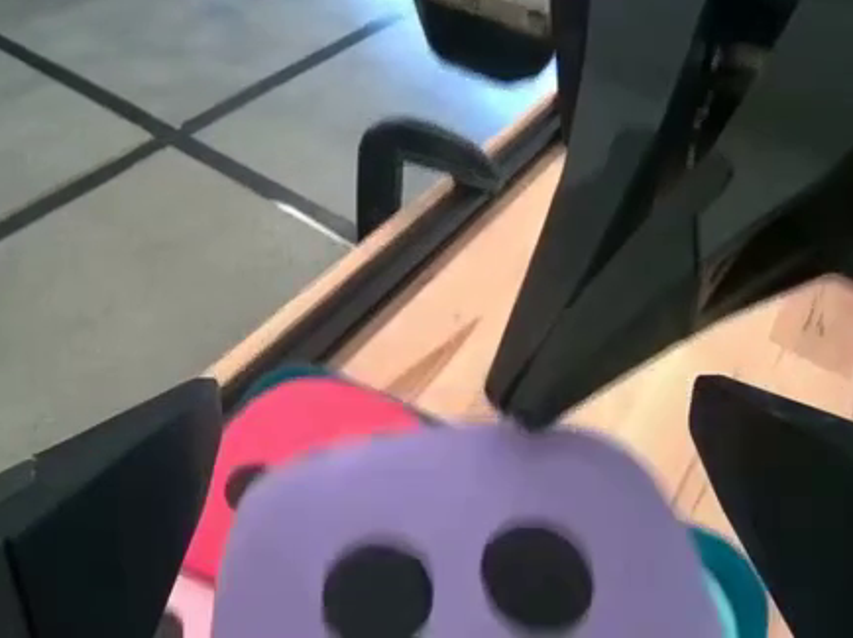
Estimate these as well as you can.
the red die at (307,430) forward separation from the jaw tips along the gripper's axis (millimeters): 85
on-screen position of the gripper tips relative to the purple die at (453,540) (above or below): above
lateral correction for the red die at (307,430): left
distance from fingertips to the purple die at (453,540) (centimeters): 2.3
